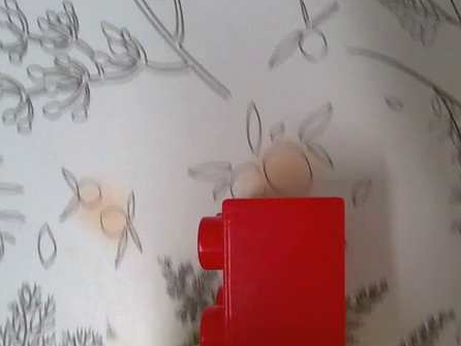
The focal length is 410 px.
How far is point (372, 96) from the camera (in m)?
0.095
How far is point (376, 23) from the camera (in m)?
0.094
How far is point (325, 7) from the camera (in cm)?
9.4
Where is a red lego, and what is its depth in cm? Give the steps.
Pixel: (274, 325)
Edges: (201, 329), (344, 329)
Apparent size = 344 - 201 = 143 px
True size ≈ 2.3 cm
Distance from the camera = focal length * true size / apparent size = 410 * 2.3 / 143 = 6.6 cm
